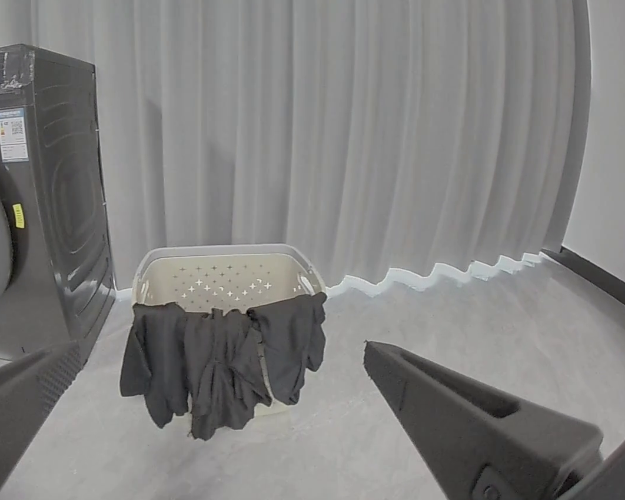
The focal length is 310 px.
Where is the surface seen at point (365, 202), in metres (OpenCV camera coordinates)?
(0.198, -0.173, 1.162)

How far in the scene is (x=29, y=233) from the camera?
0.475m

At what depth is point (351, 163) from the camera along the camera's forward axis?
1.057 m

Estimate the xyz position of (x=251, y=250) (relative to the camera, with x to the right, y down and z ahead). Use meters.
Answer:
(-0.154, 0.004, 0.787)

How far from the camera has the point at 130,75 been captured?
750 mm

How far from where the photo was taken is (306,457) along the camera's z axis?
2.158 ft

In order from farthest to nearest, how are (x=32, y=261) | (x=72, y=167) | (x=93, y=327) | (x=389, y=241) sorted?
(x=389, y=241)
(x=93, y=327)
(x=72, y=167)
(x=32, y=261)

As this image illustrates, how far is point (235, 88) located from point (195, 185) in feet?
1.182

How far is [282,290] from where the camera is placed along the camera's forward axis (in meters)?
0.844

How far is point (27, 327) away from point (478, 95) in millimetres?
1730

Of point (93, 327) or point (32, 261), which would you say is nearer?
point (32, 261)

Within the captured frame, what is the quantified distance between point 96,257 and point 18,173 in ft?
1.425

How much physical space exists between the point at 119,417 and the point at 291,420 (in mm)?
420

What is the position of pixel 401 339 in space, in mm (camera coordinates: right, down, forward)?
(305, 303, 1068)

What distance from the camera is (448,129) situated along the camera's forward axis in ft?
3.675

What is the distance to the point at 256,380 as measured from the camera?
55.4 centimetres

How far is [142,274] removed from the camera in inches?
24.43

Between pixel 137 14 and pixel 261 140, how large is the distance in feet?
1.954

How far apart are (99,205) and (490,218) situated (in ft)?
5.327

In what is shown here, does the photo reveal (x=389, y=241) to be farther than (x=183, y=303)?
Yes

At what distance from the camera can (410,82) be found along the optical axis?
3.219 ft

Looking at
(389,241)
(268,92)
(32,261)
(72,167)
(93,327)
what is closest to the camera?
(32,261)
